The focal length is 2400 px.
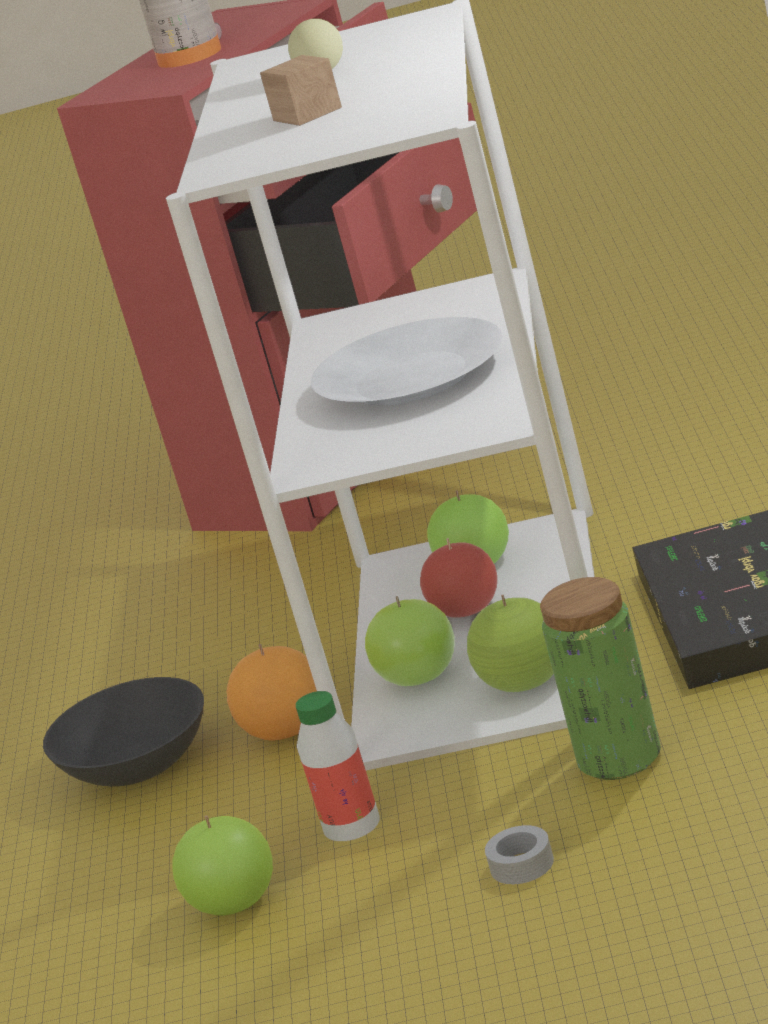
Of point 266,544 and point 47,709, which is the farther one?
point 266,544

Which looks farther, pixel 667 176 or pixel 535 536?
pixel 667 176

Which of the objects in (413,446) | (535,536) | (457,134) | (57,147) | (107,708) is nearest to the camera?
(457,134)

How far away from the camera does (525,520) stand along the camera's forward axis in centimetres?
233.8

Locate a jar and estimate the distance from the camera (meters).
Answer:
[599,678], 1.845 meters

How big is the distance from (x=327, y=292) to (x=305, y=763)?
59.5 cm

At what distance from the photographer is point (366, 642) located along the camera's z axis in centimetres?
208.1

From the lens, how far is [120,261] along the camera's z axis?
2.407m

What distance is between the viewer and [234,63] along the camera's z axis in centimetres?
213.0

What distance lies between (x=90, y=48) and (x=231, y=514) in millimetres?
2200

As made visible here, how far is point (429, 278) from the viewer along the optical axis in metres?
3.071

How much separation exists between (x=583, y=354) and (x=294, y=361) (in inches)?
24.84

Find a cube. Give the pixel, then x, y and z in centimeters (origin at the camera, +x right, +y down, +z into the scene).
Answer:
(301,90), at (-6.4, -32.9, 187.6)

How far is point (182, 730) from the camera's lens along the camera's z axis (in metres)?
2.051

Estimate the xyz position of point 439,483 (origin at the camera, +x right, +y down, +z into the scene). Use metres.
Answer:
(0.057, -0.030, 2.489)

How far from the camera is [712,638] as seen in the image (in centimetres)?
198.8

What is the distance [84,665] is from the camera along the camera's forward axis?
231.6cm

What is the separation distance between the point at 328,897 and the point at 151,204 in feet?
2.642

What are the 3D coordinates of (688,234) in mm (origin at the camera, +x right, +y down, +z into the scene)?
(377, -343, 2973)
